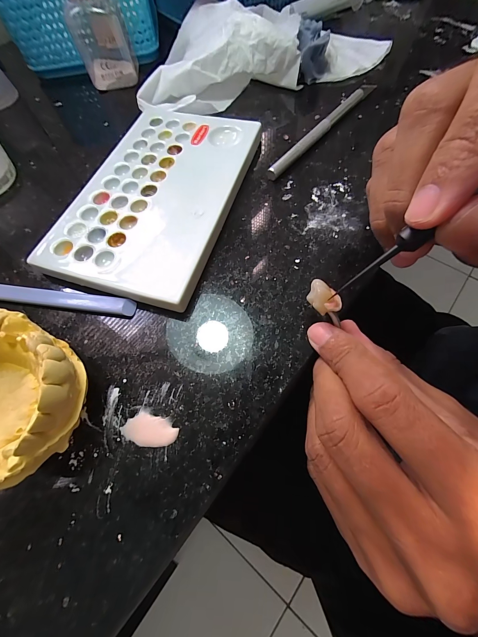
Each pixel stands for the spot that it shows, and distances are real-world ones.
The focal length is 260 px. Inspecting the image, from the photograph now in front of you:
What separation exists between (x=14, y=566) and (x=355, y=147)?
0.936ft

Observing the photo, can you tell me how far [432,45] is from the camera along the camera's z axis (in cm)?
24.4

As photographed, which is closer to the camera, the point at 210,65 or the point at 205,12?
the point at 210,65

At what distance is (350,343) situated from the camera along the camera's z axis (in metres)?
0.11

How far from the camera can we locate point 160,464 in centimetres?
10.8

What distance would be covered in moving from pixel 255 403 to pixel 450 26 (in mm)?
401

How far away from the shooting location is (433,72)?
223mm

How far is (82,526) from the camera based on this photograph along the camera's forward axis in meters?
0.10

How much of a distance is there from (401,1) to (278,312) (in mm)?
406

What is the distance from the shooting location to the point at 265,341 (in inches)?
5.08

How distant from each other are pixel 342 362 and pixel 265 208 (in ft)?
0.36

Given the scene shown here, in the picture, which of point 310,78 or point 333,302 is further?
point 310,78

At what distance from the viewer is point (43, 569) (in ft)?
0.31

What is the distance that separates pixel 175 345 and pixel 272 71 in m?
0.24

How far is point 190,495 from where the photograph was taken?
0.336 feet

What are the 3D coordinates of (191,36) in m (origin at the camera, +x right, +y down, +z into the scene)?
(-0.042, -0.250, 0.231)

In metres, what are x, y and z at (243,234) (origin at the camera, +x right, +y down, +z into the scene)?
(0.003, -0.051, 0.159)

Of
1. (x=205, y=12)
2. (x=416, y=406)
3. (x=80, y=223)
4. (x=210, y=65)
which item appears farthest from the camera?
(x=205, y=12)

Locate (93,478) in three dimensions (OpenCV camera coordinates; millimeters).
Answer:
(-60, 66, 107)

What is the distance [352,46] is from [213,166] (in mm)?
208

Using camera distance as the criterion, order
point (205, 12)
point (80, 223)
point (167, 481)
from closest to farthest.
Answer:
point (167, 481)
point (80, 223)
point (205, 12)

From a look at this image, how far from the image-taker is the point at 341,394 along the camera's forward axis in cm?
10.3

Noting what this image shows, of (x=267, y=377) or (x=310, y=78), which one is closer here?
(x=267, y=377)
